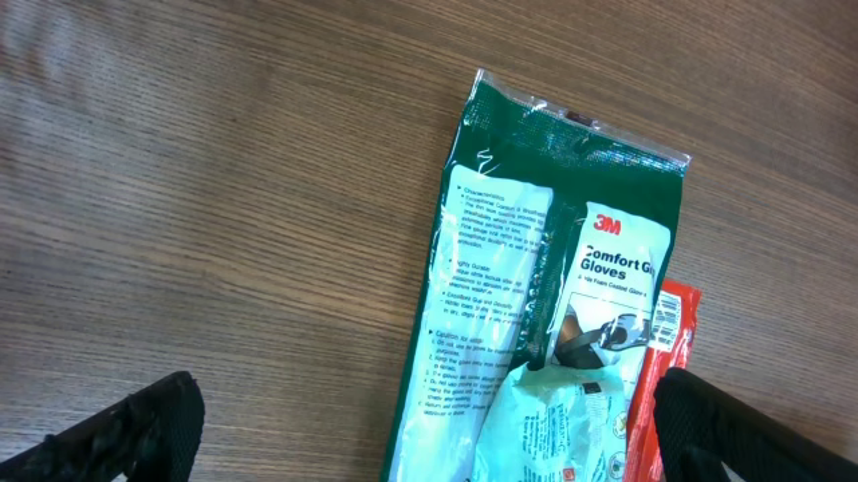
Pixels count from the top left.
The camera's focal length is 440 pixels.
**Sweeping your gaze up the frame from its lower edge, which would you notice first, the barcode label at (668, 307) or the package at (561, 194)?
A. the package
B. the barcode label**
B

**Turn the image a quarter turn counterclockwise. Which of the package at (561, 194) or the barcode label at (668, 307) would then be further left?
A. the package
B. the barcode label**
A

